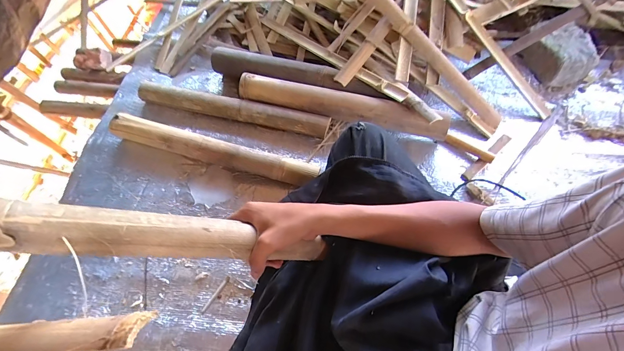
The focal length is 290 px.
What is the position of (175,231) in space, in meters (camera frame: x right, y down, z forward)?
(-0.160, 0.066, 0.344)

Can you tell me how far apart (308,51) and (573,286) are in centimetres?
73.8

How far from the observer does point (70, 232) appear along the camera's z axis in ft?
0.959

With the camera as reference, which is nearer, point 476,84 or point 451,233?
point 451,233

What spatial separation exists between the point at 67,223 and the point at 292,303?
31.7 cm

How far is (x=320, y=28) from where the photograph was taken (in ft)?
2.806

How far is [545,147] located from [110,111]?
1.118 meters

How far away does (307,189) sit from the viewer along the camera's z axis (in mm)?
557

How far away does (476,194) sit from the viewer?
0.658m

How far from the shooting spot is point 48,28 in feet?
4.222

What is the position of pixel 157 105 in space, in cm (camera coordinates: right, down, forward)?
(-42.1, -19.1, 79.8)

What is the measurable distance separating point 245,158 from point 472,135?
57.0 cm

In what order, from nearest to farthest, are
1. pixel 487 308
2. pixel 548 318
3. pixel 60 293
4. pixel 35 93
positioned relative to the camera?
1. pixel 548 318
2. pixel 487 308
3. pixel 60 293
4. pixel 35 93

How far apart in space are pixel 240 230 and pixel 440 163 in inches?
20.44

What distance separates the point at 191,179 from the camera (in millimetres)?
697

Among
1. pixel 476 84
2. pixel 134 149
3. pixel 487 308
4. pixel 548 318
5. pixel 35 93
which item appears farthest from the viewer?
pixel 35 93

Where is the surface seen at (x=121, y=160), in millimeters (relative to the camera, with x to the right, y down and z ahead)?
(-477, -37, 735)

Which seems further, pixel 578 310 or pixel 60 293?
pixel 60 293

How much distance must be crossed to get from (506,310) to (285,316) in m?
0.304

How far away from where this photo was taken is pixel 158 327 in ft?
1.816

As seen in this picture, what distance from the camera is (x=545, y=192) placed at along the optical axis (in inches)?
26.11

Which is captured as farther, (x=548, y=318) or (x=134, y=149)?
(x=134, y=149)

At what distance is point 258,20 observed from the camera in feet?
2.872
